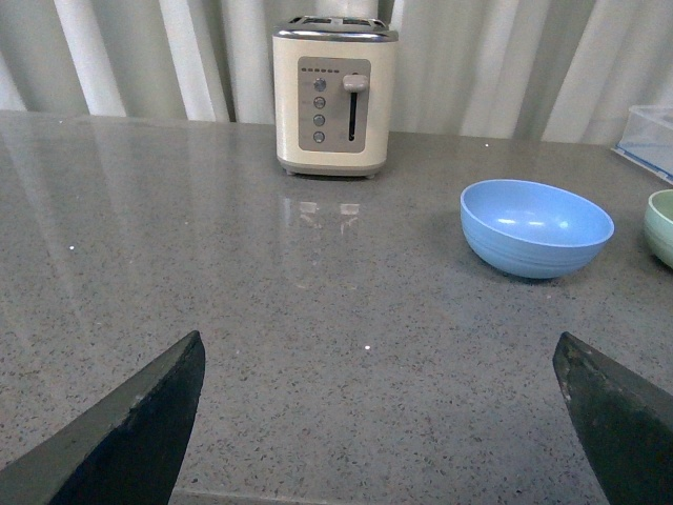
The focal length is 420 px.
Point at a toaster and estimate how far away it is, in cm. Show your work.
Pixel: (332, 62)
Endpoints: (275, 94), (392, 97)
Size in pixels = sqrt((392 - 275)**2 + (97 - 94)**2) = 117 px
Physical size ~ 14.7 cm
Depth = focal length * physical size / size in pixels = 420 * 14.7 / 117 = 52.8 cm
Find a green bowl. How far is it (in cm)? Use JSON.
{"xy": [659, 204], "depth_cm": 44.3}
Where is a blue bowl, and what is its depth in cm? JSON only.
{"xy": [536, 230], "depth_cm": 44.7}
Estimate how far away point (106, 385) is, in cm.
27.1
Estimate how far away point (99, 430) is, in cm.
6.7
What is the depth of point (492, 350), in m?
0.31
